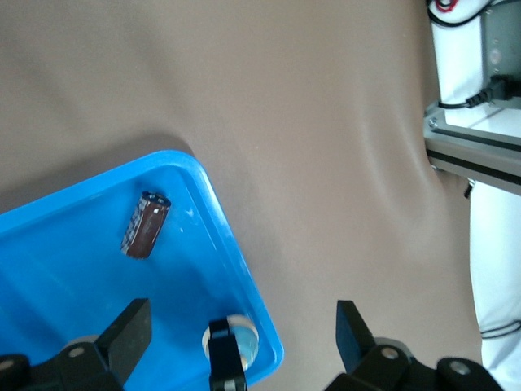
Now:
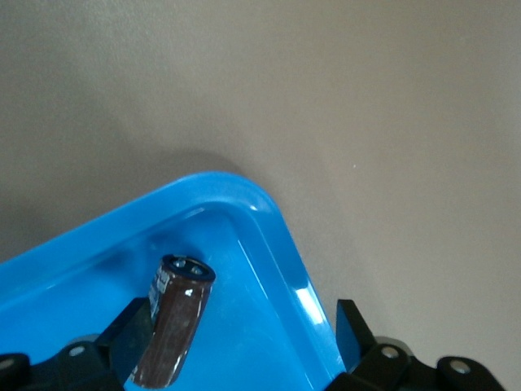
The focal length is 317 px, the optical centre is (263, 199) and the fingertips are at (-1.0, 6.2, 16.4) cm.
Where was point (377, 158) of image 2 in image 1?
[271, 143]
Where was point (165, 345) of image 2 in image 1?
[143, 237]
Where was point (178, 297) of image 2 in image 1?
[150, 213]
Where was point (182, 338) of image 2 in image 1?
[152, 234]
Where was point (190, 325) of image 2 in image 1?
[156, 228]
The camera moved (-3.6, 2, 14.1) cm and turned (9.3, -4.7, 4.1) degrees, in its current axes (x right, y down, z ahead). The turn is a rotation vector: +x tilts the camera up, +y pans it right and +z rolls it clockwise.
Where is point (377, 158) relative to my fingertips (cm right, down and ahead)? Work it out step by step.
In image 1: (271, 143)
Lens distortion: small
With the camera's turn undone = (271, 143) rotated by (-9.3, 4.7, -4.1) degrees = (295, 194)
Disparity in x = 295 − 377 = -82 px
Pixels from centre = 295 − 263 = 32 px
Depth = (focal length × move right − pixels from centre × move ahead) / disparity = (317 × (-3.6) − 32 × 14.1) / (-82) = (-1141.2 − 451.2) / (-82) = -1592.4 / (-82) = 19.4 cm
Right of the camera = (x − centre x) × depth / focal length = (377 − 263) × 19.4 / 317 = 7.0 cm
Down from the camera = (y − centre y) × depth / focal length = (158 − 199) × 19.4 / 317 = -2.5 cm
Offset = (right, down, depth) − fingertips = (7.0, -2.5, 19.4) − (-1.0, 6.2, 16.4) = (8.0, -8.7, 3.0) cm
Is that point where the fingertips would close? no
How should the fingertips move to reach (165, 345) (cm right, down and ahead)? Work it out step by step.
In image 1: (143, 237)
Lens distortion: small
With the camera's turn undone = (143, 237) rotated by (-9.3, 4.7, -4.1) degrees = (173, 297)
Disparity in y = 297 − 345 = -48 px
Pixels from centre = 297 − 199 = 98 px
Depth = (focal length × move down − pixels from centre × move ahead) / disparity = (317 × 2 − 98 × 14.1) / (-48) = (634 − 1381.8) / (-48) = -747.8 / (-48) = 15.6 cm
Right of the camera ≈ -4.8 cm
Down from the camera ≈ 7.3 cm
Offset = (right, down, depth) − fingertips = (-4.8, 7.3, 15.6) − (-1.0, 6.2, 16.4) = (-3.8, 1.1, -0.8) cm
Is that point where the fingertips would close? maybe
